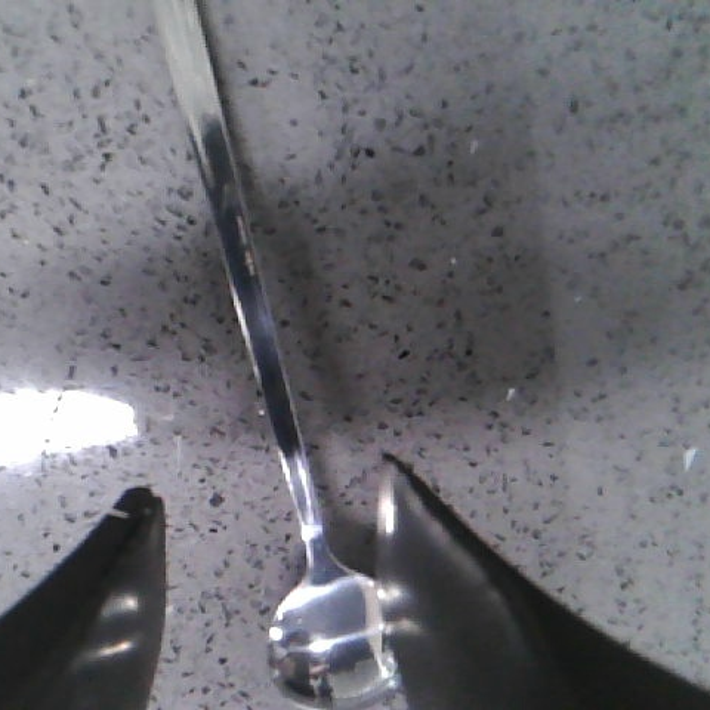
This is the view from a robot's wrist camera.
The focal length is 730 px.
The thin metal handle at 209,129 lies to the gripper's left.
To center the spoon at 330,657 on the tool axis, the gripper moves 14 millimeters right and 66 millimeters down.
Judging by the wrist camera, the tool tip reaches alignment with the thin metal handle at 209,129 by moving up.
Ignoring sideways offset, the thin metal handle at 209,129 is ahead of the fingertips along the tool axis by 64 millimeters.
